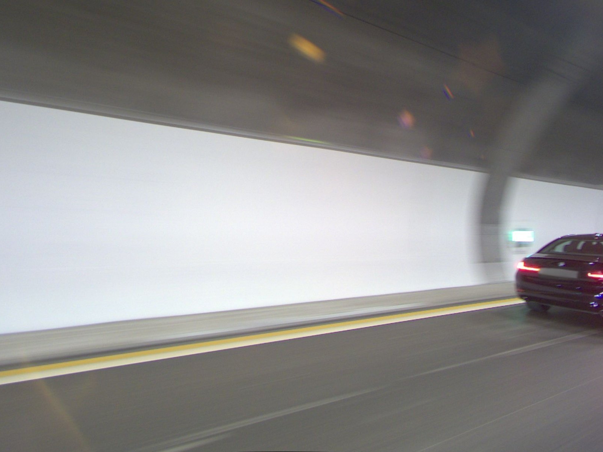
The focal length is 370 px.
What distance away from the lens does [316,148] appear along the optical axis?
750 cm

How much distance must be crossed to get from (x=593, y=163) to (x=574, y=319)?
1116cm

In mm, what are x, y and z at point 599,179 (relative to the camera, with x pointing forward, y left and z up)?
(14028, -10841, 1625)

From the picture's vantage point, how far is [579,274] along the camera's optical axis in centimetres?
501

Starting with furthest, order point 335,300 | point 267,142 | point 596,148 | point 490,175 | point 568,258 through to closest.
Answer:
point 596,148 → point 490,175 → point 335,300 → point 267,142 → point 568,258

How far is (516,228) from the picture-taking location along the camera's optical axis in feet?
39.0

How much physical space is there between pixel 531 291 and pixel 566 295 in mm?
410

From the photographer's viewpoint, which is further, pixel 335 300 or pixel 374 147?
pixel 374 147

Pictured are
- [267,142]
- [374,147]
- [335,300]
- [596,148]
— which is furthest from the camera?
[596,148]

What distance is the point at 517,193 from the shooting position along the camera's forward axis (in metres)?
11.7

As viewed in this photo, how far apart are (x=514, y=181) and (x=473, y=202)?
69.9 inches

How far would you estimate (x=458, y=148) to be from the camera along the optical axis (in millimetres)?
9615

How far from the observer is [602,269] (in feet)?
16.8

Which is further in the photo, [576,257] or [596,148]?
[596,148]

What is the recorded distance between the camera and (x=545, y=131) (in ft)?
35.7

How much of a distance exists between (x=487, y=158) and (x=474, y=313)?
538 cm

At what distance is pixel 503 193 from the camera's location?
11.4 m

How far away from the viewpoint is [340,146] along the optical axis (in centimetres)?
777

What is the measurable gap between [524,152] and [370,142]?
577 centimetres

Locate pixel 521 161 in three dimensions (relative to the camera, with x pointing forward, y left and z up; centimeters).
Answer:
(1126, -646, 181)

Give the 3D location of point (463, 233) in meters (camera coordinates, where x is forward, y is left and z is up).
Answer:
(10.53, -4.48, -0.21)

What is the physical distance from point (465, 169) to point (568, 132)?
13.7 ft

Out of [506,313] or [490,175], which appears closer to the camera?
[506,313]
